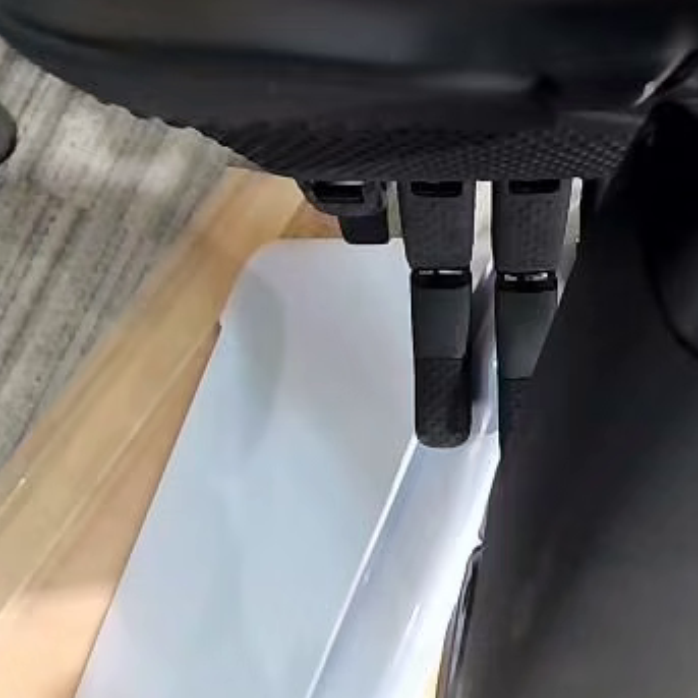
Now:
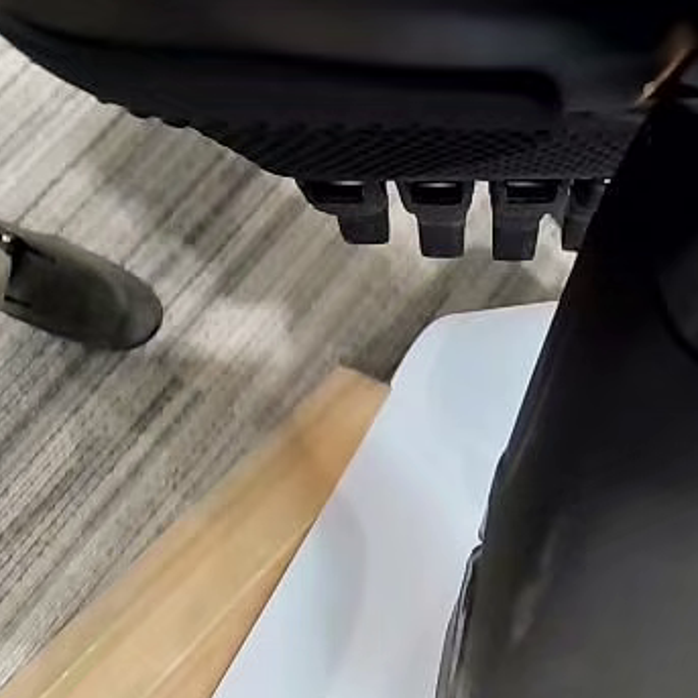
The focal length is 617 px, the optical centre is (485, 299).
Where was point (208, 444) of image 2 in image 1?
[111, 261]
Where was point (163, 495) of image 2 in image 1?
[77, 318]
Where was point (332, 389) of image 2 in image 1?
[226, 191]
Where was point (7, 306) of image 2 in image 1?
out of view
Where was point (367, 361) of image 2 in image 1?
hidden
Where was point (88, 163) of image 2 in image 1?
out of view
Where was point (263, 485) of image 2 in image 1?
[175, 287]
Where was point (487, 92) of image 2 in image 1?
on the gripper
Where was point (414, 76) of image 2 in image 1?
on the gripper
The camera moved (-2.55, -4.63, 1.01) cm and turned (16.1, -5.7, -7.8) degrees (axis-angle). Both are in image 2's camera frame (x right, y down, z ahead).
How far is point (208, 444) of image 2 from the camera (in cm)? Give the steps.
Same point in image 1: (111, 261)
Lens distortion: small
With the camera's turn undone = (111, 261) rotated by (-16.1, 5.7, 7.8) degrees = (184, 389)
Parallax in y = 389 - 444 = -55 px
Pixels from centre = 389 - 299 = 90 px
Depth = (focal length · move down - pixels from centre · move ahead) / parallax = (617 · (-4.63) - 90 · 1.01) / (-55) = (-2856.71 - 90.9) / (-55) = -2947.61 / (-55) = 53.6 cm
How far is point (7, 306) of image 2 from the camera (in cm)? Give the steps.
Same point in image 1: out of view, so can't triangulate
Depth ≈ 45.4 cm
